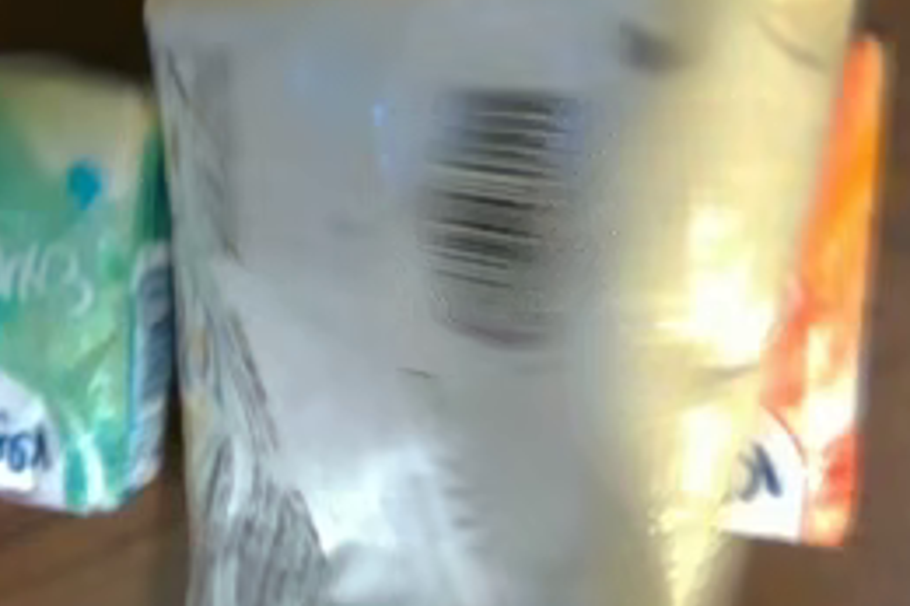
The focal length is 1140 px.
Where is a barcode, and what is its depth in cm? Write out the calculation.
Location: (502, 176)
Edges: (478, 335), (514, 92)
Size in pixels = sqrt((514 - 478)^2 + (335 - 92)^2) = 246 px
Physical size ≈ 2.9 cm
Depth = focal length * physical size / size in pixels = 1140 * 2.9 / 246 = 13.4 cm
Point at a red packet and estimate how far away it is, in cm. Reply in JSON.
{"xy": [803, 460], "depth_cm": 16.4}
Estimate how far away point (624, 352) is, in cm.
13.0
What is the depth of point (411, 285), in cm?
14.0
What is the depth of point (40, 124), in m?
0.176
